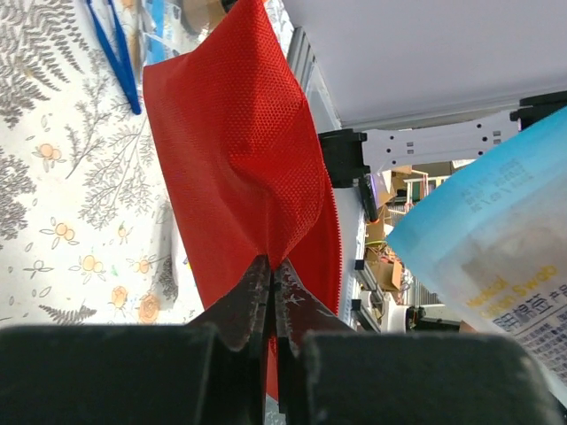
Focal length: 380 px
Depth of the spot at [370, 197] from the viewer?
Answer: 1111 mm
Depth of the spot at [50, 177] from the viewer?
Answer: 286 mm
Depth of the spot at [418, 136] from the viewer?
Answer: 522 mm
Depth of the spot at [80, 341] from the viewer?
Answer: 33 mm
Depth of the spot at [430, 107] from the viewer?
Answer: 906 mm
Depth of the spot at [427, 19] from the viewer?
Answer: 722 mm
